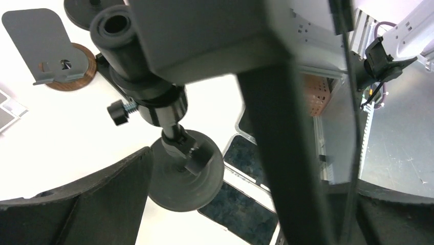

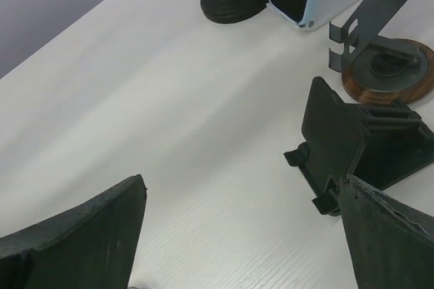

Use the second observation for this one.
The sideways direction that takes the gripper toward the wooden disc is right.
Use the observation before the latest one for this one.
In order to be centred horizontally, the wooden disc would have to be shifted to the right.
